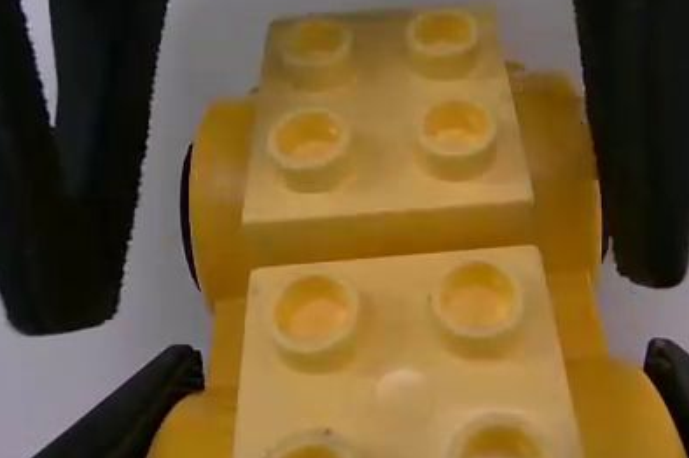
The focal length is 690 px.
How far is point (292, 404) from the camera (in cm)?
6.4
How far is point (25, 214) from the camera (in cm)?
6.9
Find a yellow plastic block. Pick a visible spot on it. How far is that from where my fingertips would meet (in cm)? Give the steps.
Where the fingertips would meet: pixel (419, 383), depth ≈ 9.5 cm
Yellow plastic block: pixel (406, 416), depth ≈ 6.2 cm
Forward = object depth - fingertip depth = 6.2 - 9.5 = -3.3 cm
Right of the fingertips ≈ -0.1 cm
Down from the fingertips ≈ -0.9 cm
Total distance = sqrt(forward^2 + right^2 + down^2) = sqrt((-3.3)^2 + (-0.1)^2 + (-0.9)^2) = 3.4 cm
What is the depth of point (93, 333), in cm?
11.2
